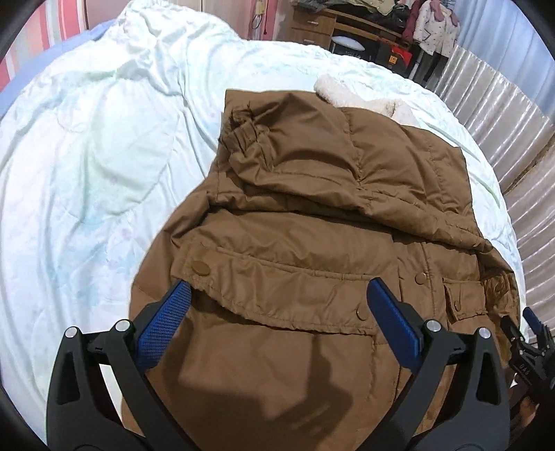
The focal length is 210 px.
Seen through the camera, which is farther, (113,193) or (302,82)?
(302,82)

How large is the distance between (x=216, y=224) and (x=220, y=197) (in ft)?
0.09

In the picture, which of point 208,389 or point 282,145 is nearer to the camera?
point 208,389

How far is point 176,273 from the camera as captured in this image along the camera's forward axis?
13.6 centimetres

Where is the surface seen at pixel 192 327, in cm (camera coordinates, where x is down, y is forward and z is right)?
(7.5, 14.1, -6.3)

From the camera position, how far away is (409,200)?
0.20 metres

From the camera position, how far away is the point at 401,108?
360 mm

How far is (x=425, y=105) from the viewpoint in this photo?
0.55 meters

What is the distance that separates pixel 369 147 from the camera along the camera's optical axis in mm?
219

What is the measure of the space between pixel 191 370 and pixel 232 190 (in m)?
0.16

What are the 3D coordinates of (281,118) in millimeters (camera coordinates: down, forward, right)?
(-125, 221, 7)

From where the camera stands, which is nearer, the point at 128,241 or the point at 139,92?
the point at 128,241

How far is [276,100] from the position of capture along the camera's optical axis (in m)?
0.22

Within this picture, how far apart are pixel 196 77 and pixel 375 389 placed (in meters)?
0.62

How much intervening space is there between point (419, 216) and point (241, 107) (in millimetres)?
232

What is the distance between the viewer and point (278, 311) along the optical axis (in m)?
0.15

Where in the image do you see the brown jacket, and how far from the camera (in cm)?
[312,263], 17.4 cm

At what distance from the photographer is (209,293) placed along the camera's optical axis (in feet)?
0.44

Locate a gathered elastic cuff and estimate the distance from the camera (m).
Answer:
(242, 135), 0.201 m
